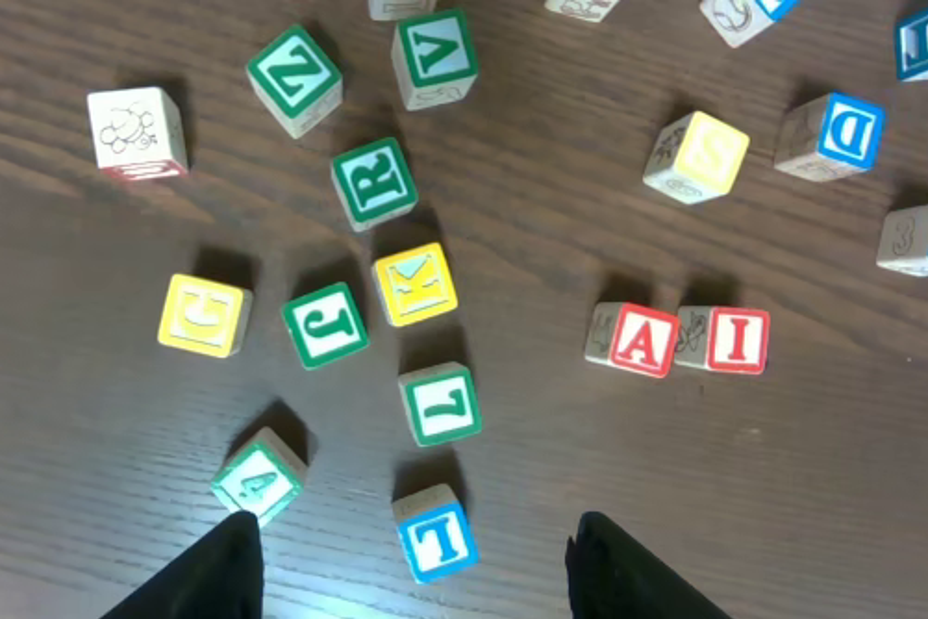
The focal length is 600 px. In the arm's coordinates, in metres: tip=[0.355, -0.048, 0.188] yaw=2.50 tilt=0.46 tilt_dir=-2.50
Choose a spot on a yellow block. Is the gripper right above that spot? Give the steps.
Yellow block: at (417, 290)
Going straight down, the gripper lands at: (353, 398)
Error right in the picture ≈ 0.026 m
Error up in the picture ≈ 0.051 m
Picture right, in the arm's axes = (cos(yaw), sin(yaw)) = (cos(2.50), sin(2.50)) = (-0.801, 0.598)
Picture up, in the arm's axes = (-sin(yaw), cos(yaw)) = (-0.598, -0.801)
Move = error right · picture right + error up · picture up = 0.026 · (-0.801, 0.598) + 0.051 · (-0.598, -0.801) = (-0.051, -0.025) m
New position = tip + move = (0.355, -0.048) + (-0.051, -0.025) = (0.304, -0.073) m
Length of the move = √((-0.051)² + (-0.025)²) = 0.057 m
Lined up (within 0.02 m)? 0.057 ≥ 0.02, so no
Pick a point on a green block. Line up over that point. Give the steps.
Green block: at (323, 317)
Going straight down, the gripper lands at: (353, 398)
Error right in the picture ≈ -0.014 m
Error up in the picture ≈ 0.038 m
Picture right, in the arm's axes = (cos(yaw), sin(yaw)) = (cos(2.50), sin(2.50)) = (-0.801, 0.598)
Picture up, in the arm's axes = (-sin(yaw), cos(yaw)) = (-0.598, -0.801)
Move = error right · picture right + error up · picture up = -0.014 · (-0.801, 0.598) + 0.038 · (-0.598, -0.801) = (-0.012, -0.039) m
New position = tip + move = (0.355, -0.048) + (-0.012, -0.039) = (0.343, -0.087) m
Length of the move = √((-0.012)² + (-0.039)²) = 0.041 m
Already lined up (within 0.02 m)? 0.041 ≥ 0.02, so no
